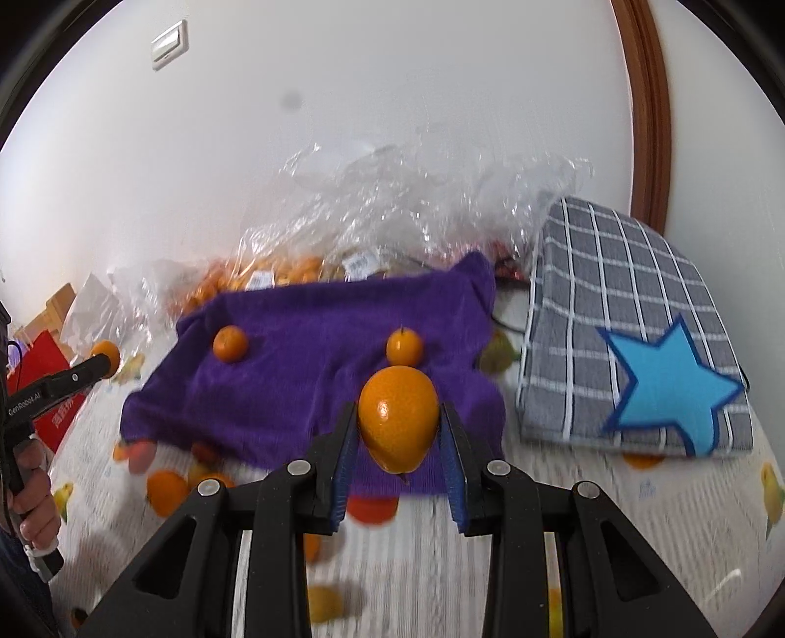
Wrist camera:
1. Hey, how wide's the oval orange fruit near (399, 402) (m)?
0.029 meters
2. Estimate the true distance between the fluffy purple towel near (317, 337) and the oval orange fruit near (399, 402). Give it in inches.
8.9 inches
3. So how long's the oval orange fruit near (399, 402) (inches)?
1.7 inches
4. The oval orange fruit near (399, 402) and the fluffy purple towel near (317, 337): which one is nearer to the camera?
the oval orange fruit
